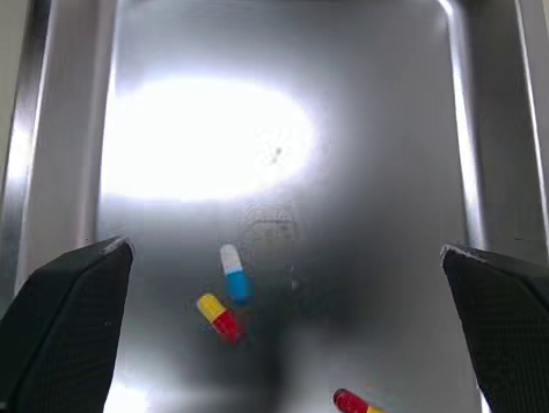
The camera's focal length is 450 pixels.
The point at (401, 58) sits 21.2 cm from the camera.
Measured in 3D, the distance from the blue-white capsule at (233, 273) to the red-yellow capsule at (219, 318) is 1.9 cm.
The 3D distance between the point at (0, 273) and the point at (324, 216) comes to 12.3 cm.
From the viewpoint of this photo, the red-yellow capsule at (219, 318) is 17.4 cm away.
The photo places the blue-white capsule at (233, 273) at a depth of 17.9 cm.
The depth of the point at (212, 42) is 20.5 cm.
